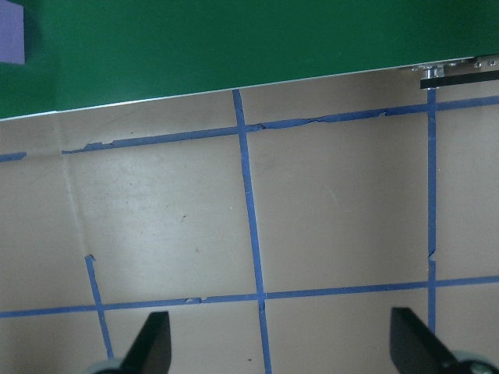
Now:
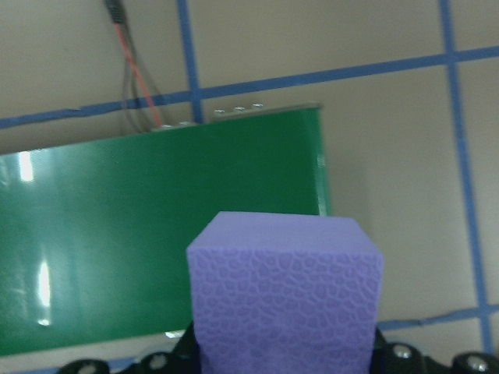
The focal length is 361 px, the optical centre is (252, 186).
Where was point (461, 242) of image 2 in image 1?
out of view
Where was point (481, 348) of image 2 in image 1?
out of view
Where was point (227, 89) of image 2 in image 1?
out of view
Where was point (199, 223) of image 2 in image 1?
out of view
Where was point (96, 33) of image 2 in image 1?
out of view
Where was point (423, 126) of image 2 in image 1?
out of view
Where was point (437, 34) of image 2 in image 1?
out of view
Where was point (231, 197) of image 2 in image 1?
out of view
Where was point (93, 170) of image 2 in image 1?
out of view
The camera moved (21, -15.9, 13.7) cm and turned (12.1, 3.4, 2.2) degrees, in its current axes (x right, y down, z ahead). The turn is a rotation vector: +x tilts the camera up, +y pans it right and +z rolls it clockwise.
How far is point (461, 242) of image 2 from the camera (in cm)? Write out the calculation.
In image 1: out of view, so can't triangulate
Estimated depth ≈ 33.2 cm
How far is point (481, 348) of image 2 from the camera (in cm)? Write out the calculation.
In image 1: out of view, so can't triangulate
Estimated depth ≈ 33.4 cm
